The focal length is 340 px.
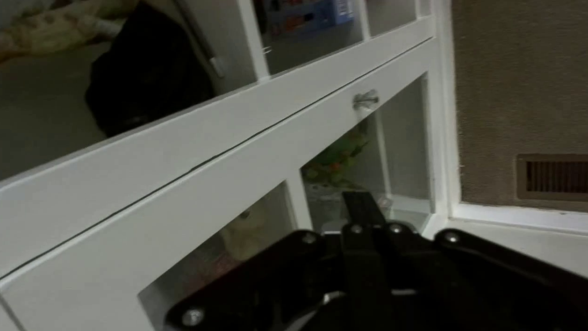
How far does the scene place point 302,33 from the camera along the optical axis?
0.591 m

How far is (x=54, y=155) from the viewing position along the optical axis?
1.833 ft

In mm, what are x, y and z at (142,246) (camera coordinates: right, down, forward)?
(-112, 60, 255)

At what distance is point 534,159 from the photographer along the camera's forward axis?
2.874ft

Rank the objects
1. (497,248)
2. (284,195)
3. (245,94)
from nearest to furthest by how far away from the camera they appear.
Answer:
1. (497,248)
2. (245,94)
3. (284,195)

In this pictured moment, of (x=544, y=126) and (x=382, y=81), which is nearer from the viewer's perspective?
(x=382, y=81)

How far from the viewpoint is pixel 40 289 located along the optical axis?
0.675ft

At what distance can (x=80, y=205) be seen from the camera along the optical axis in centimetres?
22.1

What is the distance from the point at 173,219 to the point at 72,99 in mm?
433

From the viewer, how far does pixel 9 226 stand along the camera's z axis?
0.636 ft

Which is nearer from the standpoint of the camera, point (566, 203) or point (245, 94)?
point (245, 94)

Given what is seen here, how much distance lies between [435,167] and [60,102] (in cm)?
85.4

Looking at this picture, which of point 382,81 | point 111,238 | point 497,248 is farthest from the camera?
point 382,81

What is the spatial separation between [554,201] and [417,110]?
44.0 cm

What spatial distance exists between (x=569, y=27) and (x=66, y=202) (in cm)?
94.3

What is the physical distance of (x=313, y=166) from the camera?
0.699 meters

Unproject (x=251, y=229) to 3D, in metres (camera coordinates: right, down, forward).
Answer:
(-0.051, 0.077, 0.412)

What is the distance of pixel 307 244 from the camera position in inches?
4.60

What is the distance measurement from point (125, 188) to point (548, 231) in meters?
0.999

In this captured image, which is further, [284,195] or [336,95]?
[336,95]

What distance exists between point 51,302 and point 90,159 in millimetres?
91

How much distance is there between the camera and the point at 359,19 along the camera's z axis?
22.76 inches

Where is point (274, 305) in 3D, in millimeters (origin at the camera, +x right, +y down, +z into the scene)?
(-6, 43, 104)
